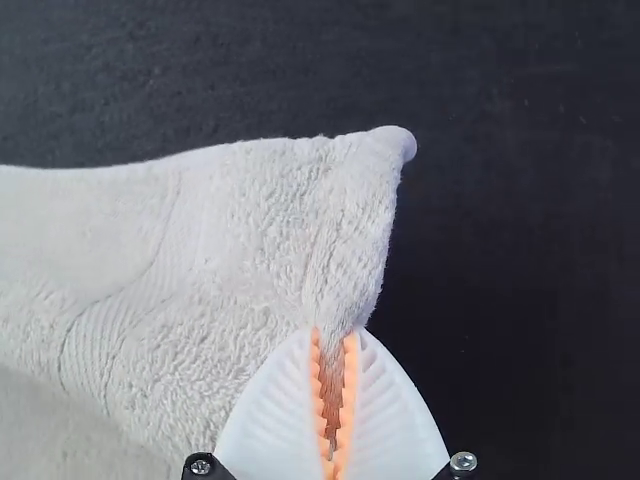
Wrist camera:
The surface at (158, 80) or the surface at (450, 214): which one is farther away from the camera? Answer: The surface at (158, 80)
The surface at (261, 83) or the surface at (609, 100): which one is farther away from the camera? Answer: The surface at (261, 83)
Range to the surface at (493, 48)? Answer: 0.210 m
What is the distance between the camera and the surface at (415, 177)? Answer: 0.205 m
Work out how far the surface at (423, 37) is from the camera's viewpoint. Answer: 0.219 m
